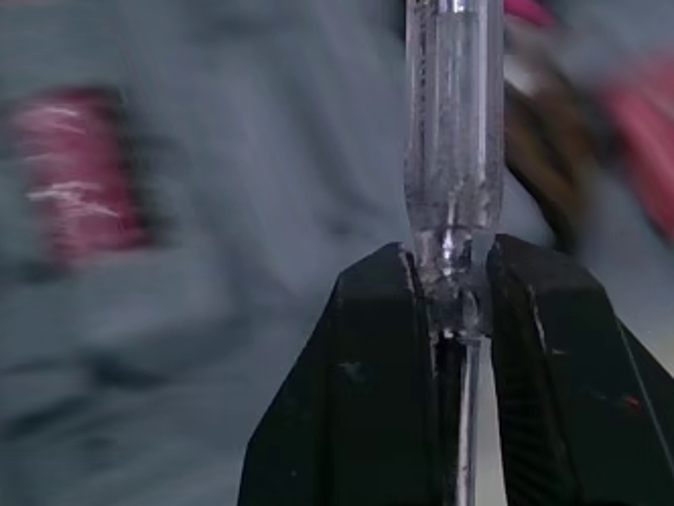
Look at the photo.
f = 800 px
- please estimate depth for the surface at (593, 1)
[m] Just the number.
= 0.231
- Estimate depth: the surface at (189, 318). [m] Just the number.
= 0.192
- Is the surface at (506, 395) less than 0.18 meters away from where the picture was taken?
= Yes.
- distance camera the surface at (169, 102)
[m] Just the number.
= 0.212
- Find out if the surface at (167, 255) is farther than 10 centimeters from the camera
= Yes.
